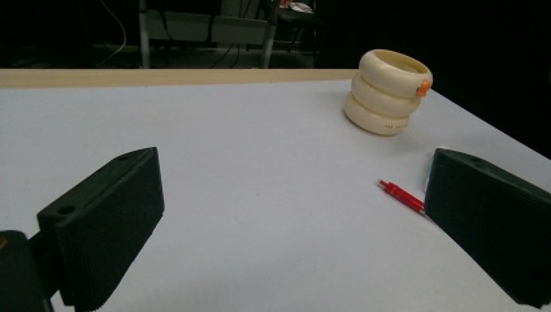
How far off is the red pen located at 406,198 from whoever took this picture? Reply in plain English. The red pen located at 406,198 lies at roughly 311 mm from the camera.
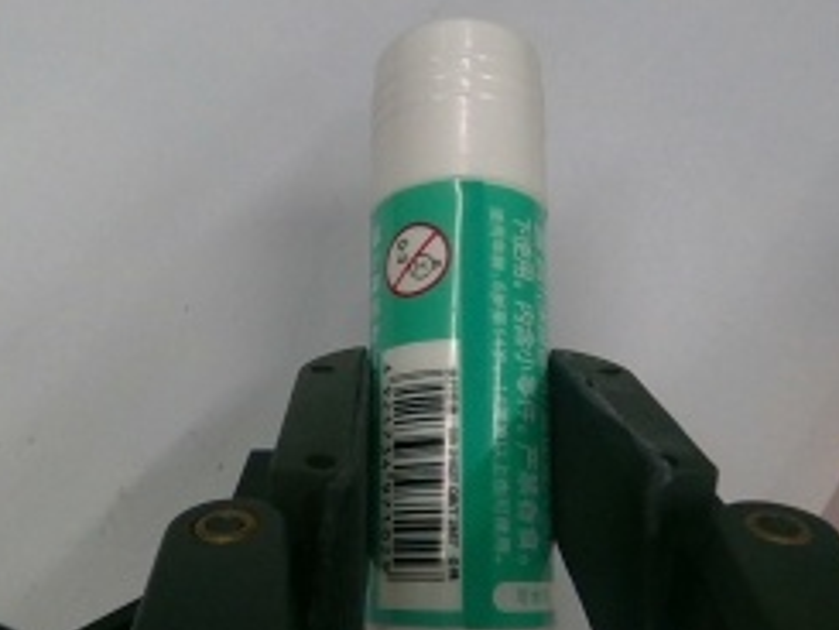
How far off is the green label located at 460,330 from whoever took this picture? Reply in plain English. The green label located at 460,330 lies at roughly 82 mm from the camera.
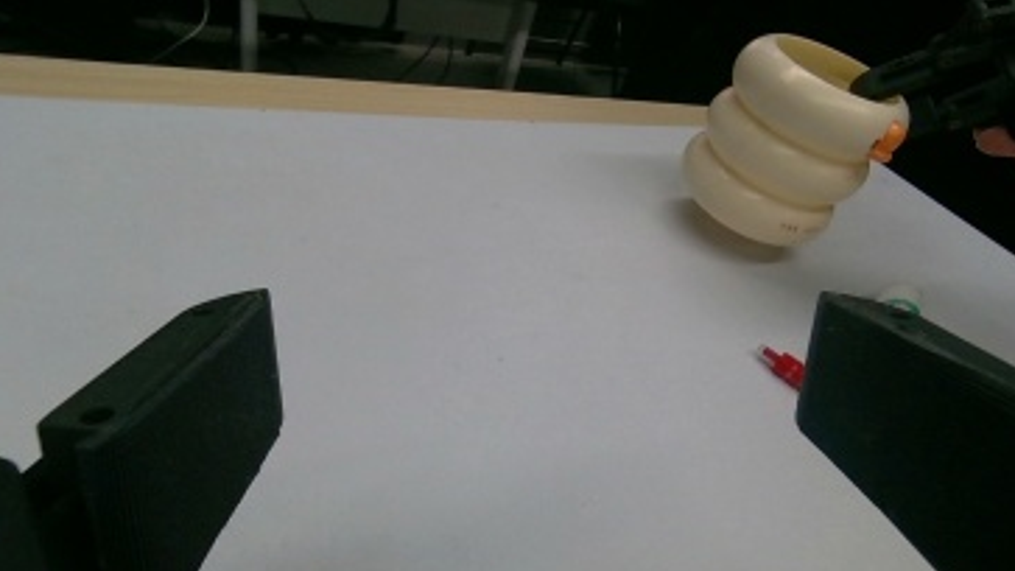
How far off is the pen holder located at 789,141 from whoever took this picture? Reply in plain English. The pen holder located at 789,141 lies at roughly 366 mm from the camera.
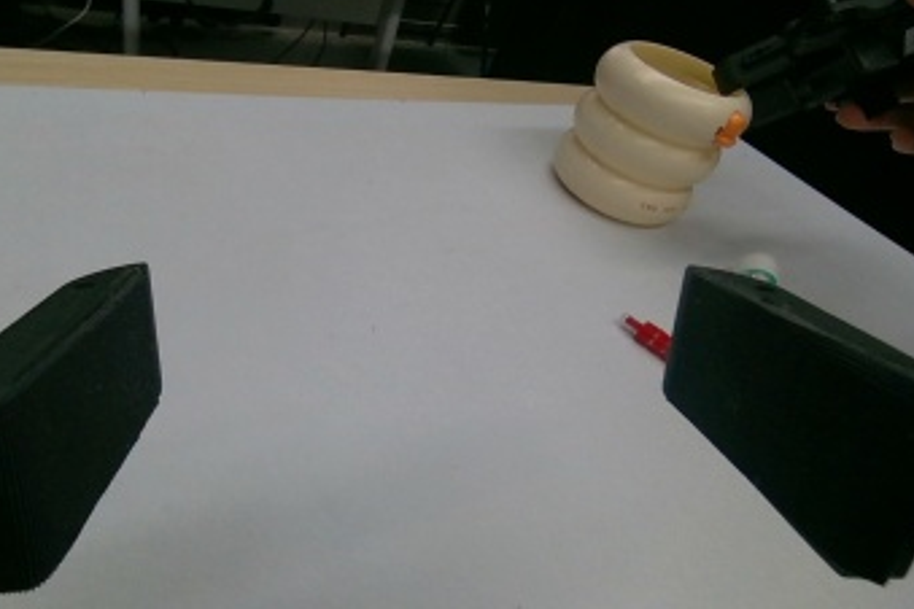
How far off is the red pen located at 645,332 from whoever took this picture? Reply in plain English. The red pen located at 645,332 lies at roughly 317 mm from the camera.
